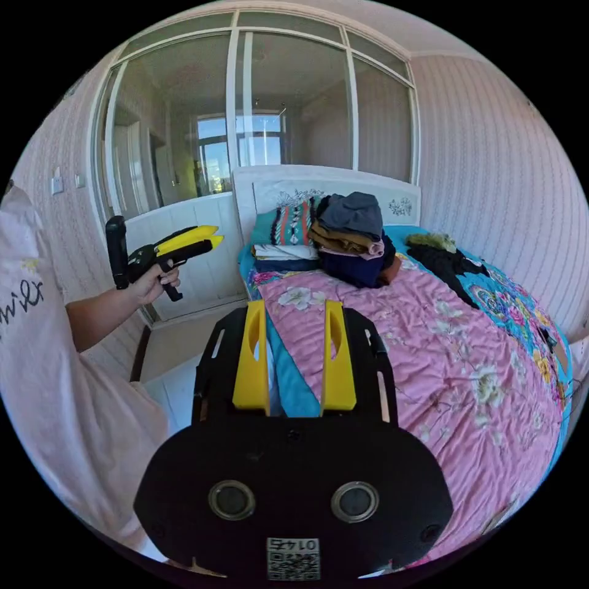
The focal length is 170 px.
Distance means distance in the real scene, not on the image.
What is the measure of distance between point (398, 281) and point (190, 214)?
113.5 cm

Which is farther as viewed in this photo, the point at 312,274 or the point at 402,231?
the point at 402,231

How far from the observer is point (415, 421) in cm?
24.1

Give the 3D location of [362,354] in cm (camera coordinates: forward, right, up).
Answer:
(7.6, 3.3, -2.6)

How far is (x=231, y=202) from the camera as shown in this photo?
2.918ft

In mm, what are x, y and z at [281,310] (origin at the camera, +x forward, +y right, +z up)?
(520, -33, -30)

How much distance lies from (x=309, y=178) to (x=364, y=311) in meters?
0.824

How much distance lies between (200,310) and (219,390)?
1384 mm

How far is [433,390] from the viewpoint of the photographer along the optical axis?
0.919 feet

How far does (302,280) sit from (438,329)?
1.583 ft

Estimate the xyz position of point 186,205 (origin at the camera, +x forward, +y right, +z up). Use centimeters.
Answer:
(82.0, -62.5, 55.4)

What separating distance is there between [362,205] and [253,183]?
59.0cm

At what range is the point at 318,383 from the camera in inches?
13.21

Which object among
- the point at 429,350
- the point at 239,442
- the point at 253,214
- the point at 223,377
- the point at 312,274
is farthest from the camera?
the point at 253,214

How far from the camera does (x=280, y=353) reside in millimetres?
411

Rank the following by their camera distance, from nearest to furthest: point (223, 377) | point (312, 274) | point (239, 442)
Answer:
point (239, 442) → point (223, 377) → point (312, 274)

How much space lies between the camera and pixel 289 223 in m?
0.638

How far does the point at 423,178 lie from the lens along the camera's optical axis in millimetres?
1073

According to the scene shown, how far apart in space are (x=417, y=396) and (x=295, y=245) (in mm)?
611

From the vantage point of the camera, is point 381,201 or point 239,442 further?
point 381,201

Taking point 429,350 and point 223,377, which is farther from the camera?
point 429,350

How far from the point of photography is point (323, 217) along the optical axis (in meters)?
0.561

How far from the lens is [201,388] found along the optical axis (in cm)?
6.2
